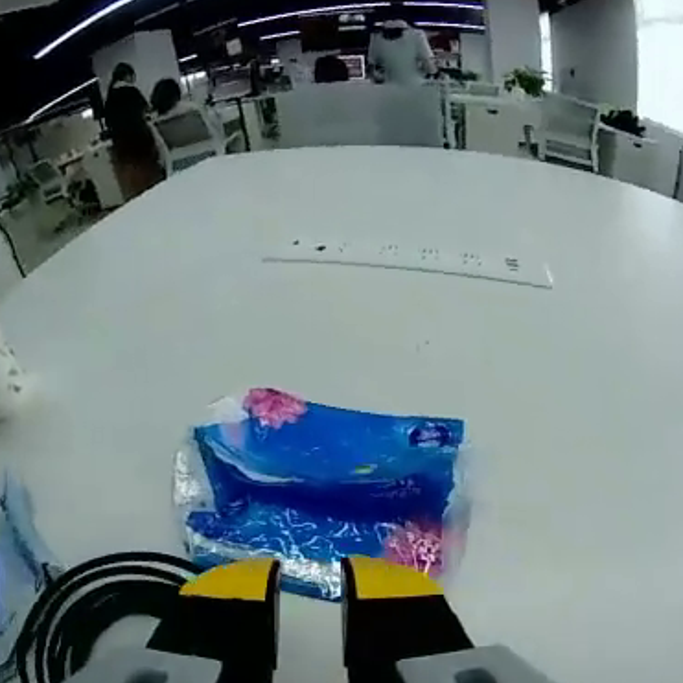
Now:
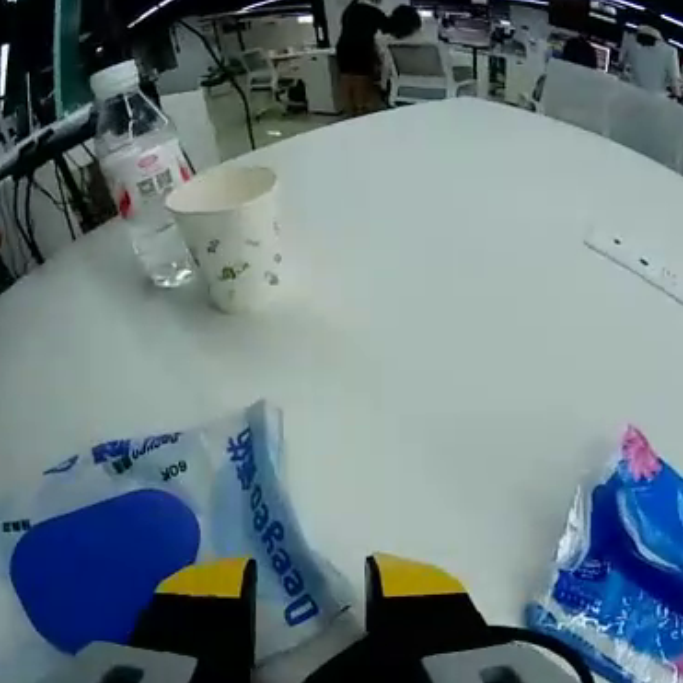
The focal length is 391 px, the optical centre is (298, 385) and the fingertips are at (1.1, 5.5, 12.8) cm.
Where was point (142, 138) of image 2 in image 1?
out of view
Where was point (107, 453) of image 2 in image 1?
out of view
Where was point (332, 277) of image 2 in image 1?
[60, 371]
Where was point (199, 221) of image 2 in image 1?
out of view
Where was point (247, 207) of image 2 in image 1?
out of view
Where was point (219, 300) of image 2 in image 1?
out of view
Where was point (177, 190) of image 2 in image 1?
out of view
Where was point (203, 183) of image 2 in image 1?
out of view
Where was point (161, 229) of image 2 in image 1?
out of view
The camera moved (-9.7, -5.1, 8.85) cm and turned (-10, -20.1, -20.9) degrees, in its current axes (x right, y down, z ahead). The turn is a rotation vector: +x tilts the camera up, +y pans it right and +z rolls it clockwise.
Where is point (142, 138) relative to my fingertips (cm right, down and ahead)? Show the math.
In image 1: out of view, so can't triangulate
Depth by eye ~ 19.6 cm
Right of the camera ~ -9.9 cm
Down from the camera ~ -15.6 cm
From the fingertips = (right, down, depth) - fingertips = (-9.9, -15.6, 19.6) - (1.1, 5.5, 12.8) = (-11.0, -21.1, 6.8) cm
Between the fingers? no
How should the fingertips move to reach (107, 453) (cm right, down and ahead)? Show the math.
In image 1: out of view, so can't triangulate
Depth by eye ~ 18.6 cm
Right of the camera ~ -10.1 cm
Down from the camera ~ 3.6 cm
From the fingertips = (right, down, depth) - fingertips = (-10.1, 3.6, 18.6) - (1.1, 5.5, 12.8) = (-11.2, -1.9, 5.8) cm
Between the fingers? no
